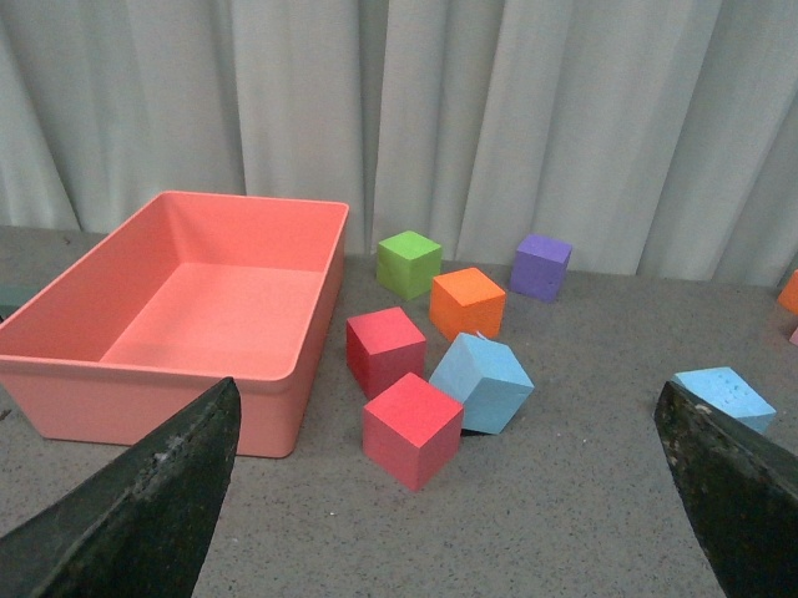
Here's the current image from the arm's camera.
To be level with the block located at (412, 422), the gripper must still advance 0.213 m.
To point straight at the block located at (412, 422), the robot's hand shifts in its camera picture down.
